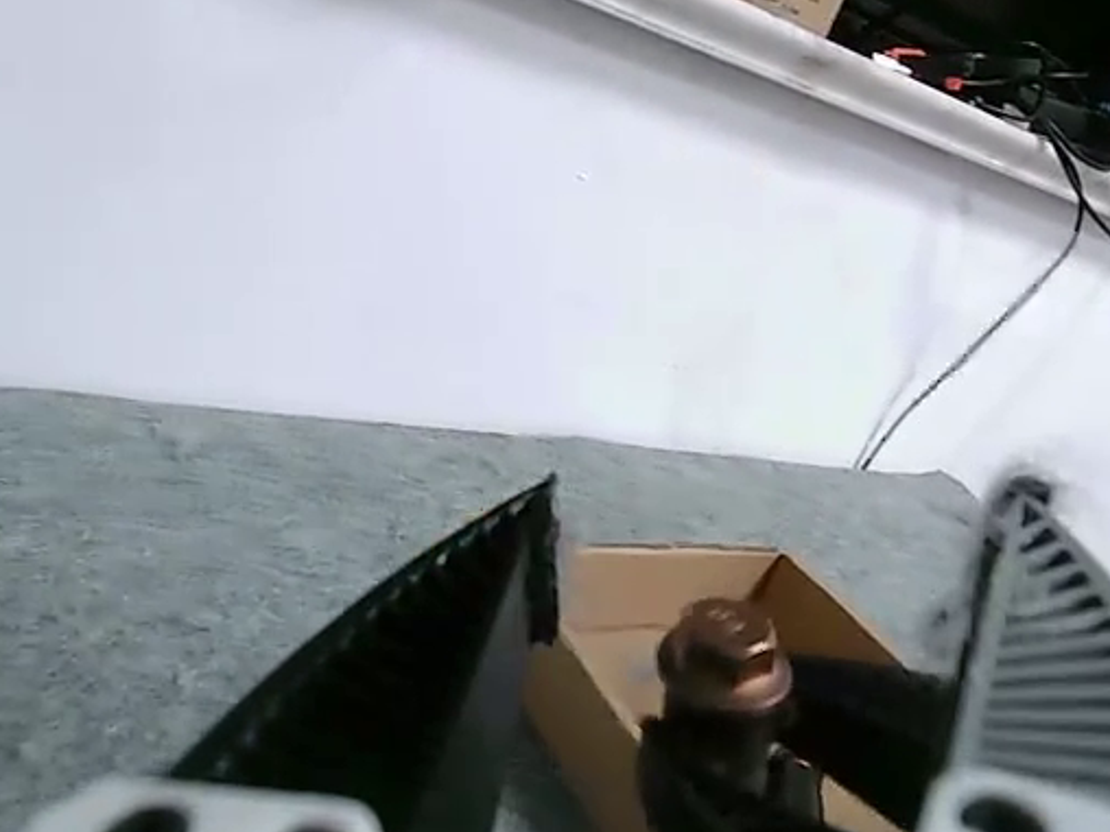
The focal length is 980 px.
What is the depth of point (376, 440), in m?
0.519
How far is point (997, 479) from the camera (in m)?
0.853
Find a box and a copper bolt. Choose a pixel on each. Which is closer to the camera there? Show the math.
Box: at (591, 688), depth ≈ 32.5 cm
Copper bolt: at (722, 660), depth ≈ 14.7 cm
Compare the depths: 14.7 < 32.5
Answer: copper bolt
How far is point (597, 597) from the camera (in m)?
0.415
